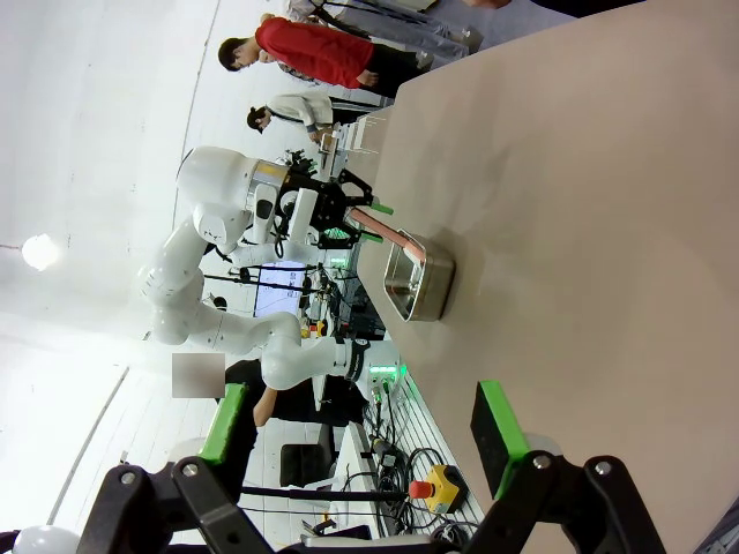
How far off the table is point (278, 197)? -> ~11.3 inches
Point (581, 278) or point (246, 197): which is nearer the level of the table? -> Point (581, 278)
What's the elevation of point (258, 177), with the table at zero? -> ~12.7 inches
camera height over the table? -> ~11.6 inches
